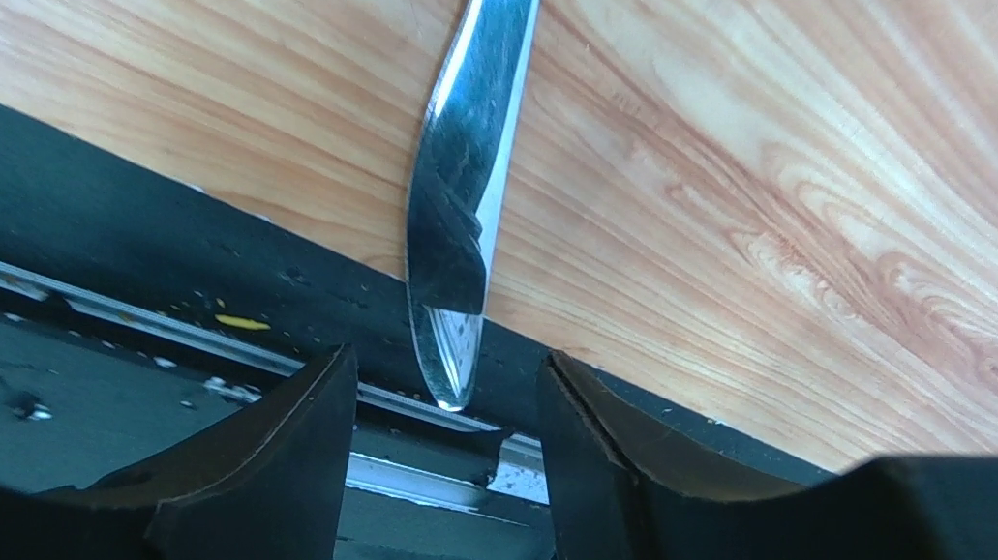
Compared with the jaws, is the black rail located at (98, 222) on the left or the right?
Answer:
left
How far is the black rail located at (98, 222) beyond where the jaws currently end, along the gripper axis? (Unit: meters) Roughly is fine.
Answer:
0.01 metres
